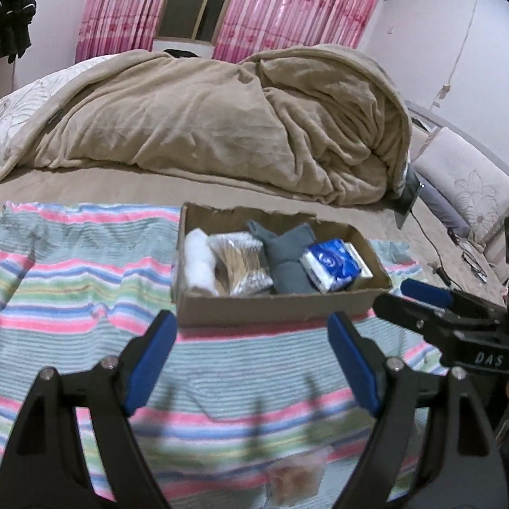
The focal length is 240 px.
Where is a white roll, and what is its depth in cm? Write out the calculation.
Location: (197, 260)
Edges: (184, 264), (216, 261)
Size in the image = sqrt((216 - 184)^2 + (264 - 261)^2) = 32 px
Physical size: about 3.4 cm
Distance from the camera = focal length * physical size / size in the image = 240 * 3.4 / 32 = 25.5 cm
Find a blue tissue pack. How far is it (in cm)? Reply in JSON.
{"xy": [332, 262], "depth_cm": 27.4}
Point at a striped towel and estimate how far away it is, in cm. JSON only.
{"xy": [56, 282], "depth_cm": 21.2}
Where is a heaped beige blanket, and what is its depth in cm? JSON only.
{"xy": [213, 118], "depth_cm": 41.1}
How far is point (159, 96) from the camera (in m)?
0.400
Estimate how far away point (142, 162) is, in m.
0.419
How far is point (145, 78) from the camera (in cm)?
43.1
